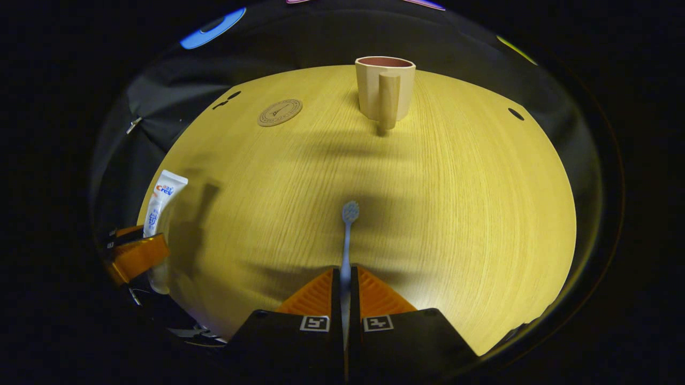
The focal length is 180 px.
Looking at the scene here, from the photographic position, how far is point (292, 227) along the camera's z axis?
0.17 meters

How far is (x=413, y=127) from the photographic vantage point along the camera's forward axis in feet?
0.68

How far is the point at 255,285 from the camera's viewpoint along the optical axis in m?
0.14

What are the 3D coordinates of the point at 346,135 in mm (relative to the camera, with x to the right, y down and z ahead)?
(4, -92, 212)

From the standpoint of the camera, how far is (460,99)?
0.23 metres

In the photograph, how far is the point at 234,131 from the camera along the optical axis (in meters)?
0.26

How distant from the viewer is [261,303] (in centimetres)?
13.2

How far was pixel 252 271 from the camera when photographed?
0.15 metres

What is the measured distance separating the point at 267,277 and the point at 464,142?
0.31 m

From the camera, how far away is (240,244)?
0.16 m

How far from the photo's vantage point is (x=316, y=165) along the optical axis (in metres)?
0.20

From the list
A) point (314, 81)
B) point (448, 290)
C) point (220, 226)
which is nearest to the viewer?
point (448, 290)

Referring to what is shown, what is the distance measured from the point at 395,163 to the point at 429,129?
0.09m

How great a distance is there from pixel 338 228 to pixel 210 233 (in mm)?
177

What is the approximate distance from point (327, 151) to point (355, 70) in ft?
1.06

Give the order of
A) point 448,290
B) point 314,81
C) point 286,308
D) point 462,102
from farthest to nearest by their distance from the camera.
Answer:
point 314,81 → point 462,102 → point 448,290 → point 286,308

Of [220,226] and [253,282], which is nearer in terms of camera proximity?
[253,282]

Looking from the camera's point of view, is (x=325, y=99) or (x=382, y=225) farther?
(x=325, y=99)

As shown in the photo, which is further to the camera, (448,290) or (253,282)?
(253,282)

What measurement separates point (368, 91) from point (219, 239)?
28.5cm

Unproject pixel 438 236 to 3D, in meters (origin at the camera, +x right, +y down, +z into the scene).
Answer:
(0.091, 0.043, 0.143)

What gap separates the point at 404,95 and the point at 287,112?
0.20 m

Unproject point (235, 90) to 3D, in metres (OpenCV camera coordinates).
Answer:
(-0.388, -0.436, 0.404)
